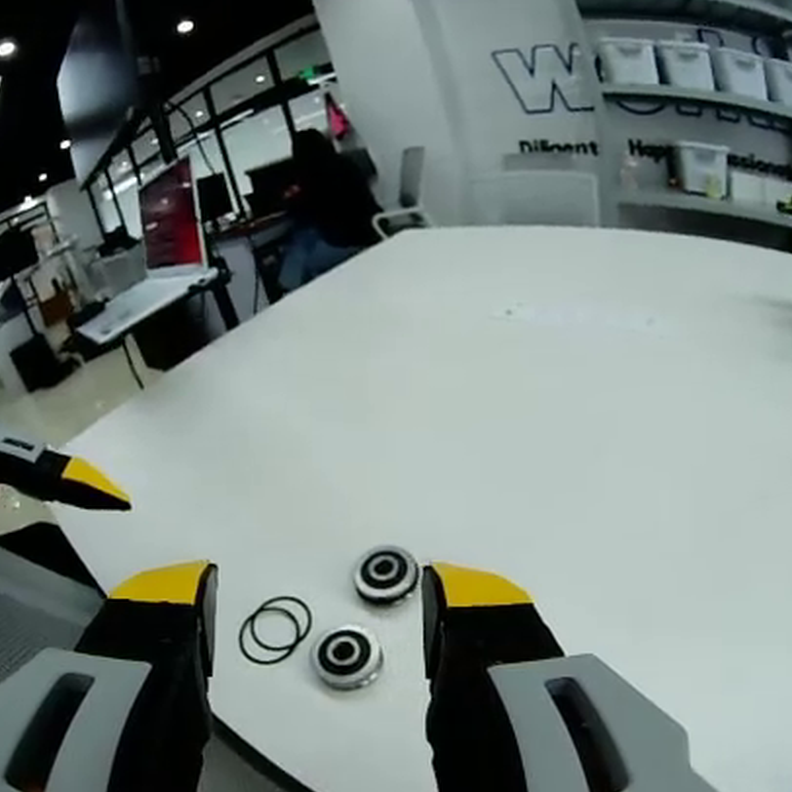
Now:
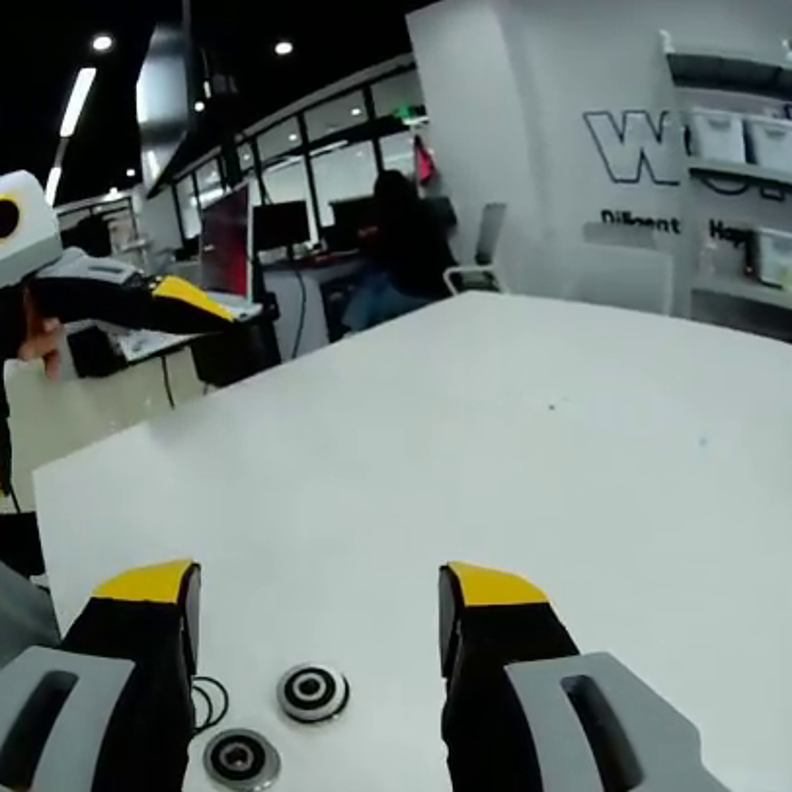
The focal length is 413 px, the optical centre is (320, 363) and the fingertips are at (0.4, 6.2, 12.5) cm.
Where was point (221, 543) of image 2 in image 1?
[227, 495]
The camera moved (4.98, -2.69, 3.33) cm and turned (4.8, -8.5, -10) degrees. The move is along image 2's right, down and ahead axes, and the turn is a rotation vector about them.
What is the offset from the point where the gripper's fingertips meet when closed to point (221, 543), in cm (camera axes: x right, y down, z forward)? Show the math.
Match in image 1: (227, 495)
Lens distortion: too large to triangulate
Depth: about 35.0 cm
Right of the camera: about -9.2 cm
Down from the camera: about 16.7 cm
From the fingertips = (right, down, depth) - fingertips = (-9.2, 16.7, 35.0) - (0.4, 6.2, 12.5) = (-9.6, 10.5, 22.5) cm
Is that point where the fingertips would close? no
